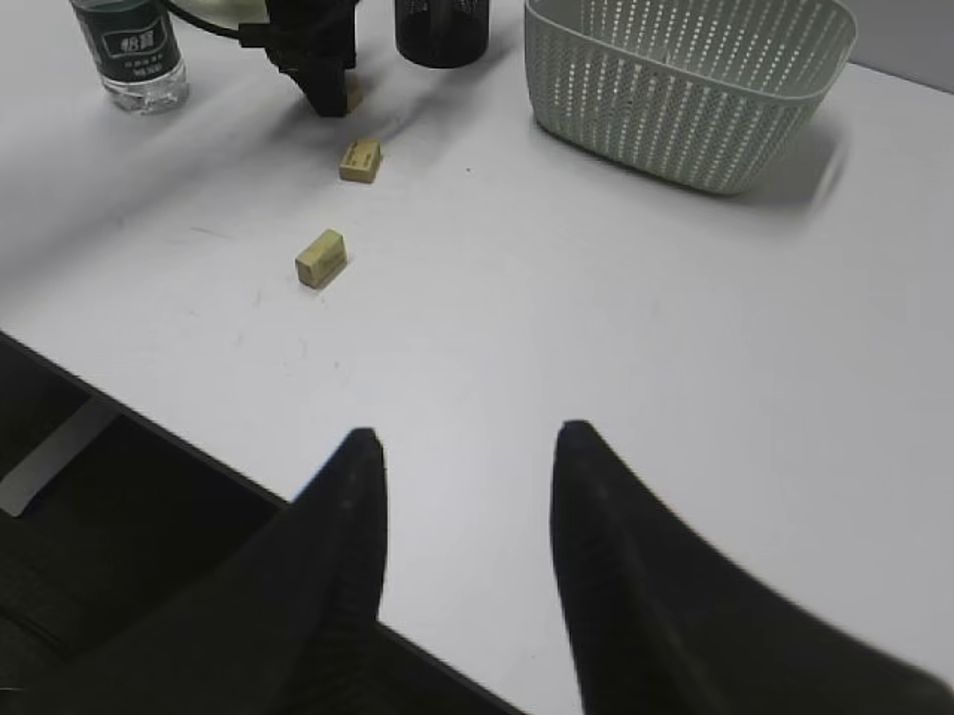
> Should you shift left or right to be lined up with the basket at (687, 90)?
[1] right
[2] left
1
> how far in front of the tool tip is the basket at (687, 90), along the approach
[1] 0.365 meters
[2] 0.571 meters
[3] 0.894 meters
1
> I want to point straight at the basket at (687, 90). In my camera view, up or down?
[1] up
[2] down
1
